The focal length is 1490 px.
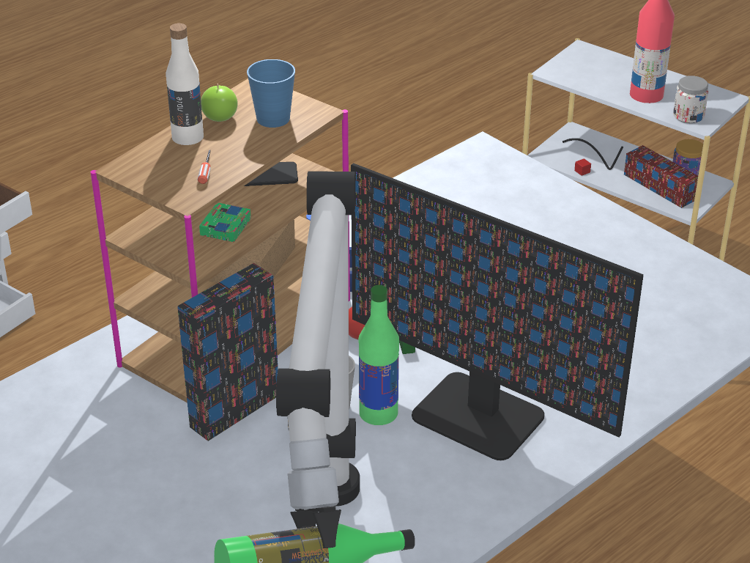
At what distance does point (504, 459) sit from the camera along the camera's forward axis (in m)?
2.785

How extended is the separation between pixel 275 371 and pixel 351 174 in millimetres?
616

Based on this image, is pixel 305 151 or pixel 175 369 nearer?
pixel 175 369

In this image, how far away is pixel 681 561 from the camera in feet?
12.040

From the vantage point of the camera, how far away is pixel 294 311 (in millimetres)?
3117

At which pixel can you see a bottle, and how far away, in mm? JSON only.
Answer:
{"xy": [379, 363], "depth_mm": 2769}

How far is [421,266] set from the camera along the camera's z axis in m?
2.754

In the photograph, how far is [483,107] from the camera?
539.0cm

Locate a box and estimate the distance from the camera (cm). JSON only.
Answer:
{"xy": [229, 350], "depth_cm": 275.3}

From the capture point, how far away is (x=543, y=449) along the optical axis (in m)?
2.812

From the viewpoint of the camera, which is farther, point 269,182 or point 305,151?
point 305,151

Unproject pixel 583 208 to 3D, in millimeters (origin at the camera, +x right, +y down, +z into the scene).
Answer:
(483, -169, 3446)

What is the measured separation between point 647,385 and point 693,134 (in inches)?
39.75

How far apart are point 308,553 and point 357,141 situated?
3185mm

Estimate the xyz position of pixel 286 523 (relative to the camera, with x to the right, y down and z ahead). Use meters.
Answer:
(-0.158, 0.433, 2.662)

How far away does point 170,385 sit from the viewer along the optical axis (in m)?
2.933

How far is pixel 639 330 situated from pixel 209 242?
0.928 m

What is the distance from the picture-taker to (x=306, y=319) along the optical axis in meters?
2.256

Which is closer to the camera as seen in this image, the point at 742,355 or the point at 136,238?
the point at 136,238
